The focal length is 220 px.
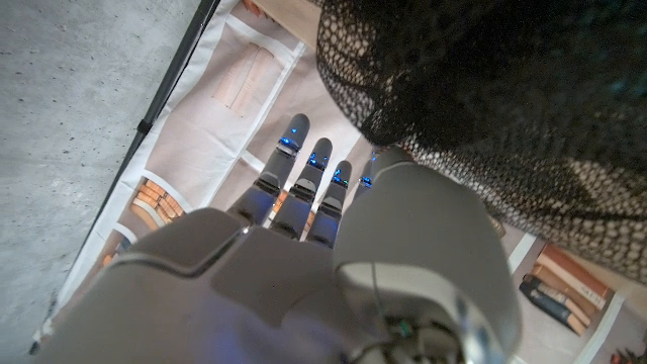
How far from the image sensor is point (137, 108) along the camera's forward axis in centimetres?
58.3

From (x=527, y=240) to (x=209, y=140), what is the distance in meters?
0.621

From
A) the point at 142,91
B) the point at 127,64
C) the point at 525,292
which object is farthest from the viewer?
the point at 142,91

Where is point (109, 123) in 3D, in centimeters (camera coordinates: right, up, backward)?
(-53.7, 15.1, -55.3)

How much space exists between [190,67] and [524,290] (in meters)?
0.747

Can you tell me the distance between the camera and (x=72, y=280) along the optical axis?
0.537 m

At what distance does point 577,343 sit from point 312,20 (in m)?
0.632

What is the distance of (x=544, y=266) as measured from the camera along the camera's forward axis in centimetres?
38.0

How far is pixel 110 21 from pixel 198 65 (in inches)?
6.53

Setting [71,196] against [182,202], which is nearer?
[182,202]

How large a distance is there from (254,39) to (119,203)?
45.4 cm

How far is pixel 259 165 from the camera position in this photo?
452 millimetres

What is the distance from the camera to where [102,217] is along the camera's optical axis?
523mm

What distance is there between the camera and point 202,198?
473 mm

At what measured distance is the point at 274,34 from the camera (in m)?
0.443

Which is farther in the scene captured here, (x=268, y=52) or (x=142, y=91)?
(x=142, y=91)

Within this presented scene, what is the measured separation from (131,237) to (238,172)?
0.971 feet

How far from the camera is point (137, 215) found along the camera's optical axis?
50.6 centimetres

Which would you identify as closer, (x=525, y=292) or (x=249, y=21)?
(x=525, y=292)

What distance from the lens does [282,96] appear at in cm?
44.5

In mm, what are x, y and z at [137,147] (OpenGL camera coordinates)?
(-423, 88, -501)

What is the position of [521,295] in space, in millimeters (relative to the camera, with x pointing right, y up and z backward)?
(331, -167, -384)

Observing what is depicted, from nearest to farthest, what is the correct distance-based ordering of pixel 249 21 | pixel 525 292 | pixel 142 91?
1. pixel 525 292
2. pixel 249 21
3. pixel 142 91
